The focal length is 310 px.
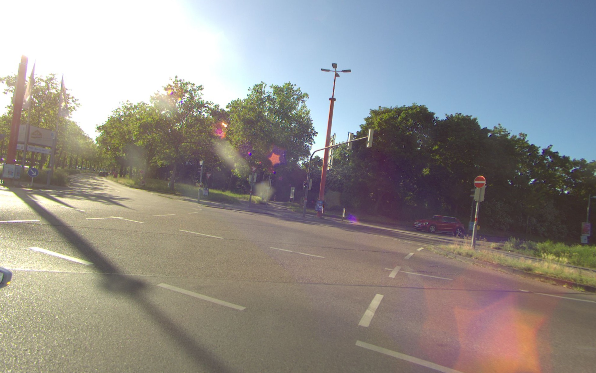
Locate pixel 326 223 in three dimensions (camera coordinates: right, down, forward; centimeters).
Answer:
(187, 189, 2107)

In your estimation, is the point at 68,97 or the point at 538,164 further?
the point at 538,164

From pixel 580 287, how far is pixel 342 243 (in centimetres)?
632

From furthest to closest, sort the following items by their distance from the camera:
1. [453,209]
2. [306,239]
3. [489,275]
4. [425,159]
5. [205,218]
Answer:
[453,209]
[425,159]
[205,218]
[306,239]
[489,275]

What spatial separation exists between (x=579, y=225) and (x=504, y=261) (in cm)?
4660

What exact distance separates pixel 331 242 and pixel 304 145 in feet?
124

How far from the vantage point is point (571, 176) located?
41.9 metres

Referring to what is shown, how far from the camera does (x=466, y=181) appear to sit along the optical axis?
112 feet

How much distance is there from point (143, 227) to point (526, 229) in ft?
151

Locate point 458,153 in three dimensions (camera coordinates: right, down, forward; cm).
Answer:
(1744, -443, 3369)

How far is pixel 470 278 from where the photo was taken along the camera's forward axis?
23.9ft

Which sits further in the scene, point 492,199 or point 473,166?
point 492,199

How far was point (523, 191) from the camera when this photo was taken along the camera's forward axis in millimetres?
42360

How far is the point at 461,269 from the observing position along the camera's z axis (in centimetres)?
847

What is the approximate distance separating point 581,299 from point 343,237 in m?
7.46

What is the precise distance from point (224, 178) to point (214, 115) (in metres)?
15.0

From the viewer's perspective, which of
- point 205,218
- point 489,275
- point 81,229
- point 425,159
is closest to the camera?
point 81,229

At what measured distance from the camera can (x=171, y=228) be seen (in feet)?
29.4

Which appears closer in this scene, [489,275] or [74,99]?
[489,275]

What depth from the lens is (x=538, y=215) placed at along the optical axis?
41960 mm

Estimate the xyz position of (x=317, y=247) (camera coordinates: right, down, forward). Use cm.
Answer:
(52, 147, 892)

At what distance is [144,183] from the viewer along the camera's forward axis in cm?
4613

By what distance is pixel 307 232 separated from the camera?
12.9 m
